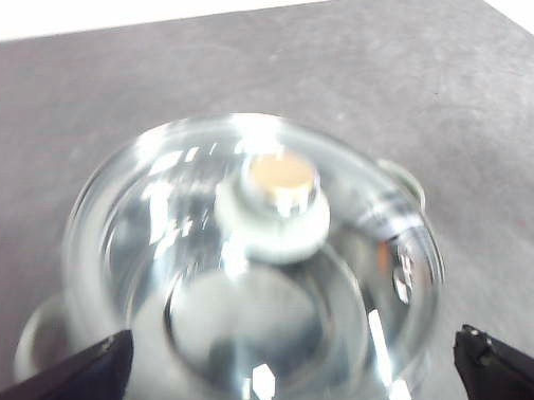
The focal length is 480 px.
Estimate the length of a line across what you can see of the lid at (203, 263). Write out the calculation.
Physical size ≈ 23.2 cm
Edges: (67, 234), (432, 314)
Size in the image = sqrt((432 - 67)^2 + (314 - 234)^2) = 374 px
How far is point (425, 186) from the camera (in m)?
0.60
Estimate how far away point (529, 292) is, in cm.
51.9
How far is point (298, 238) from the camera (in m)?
0.29
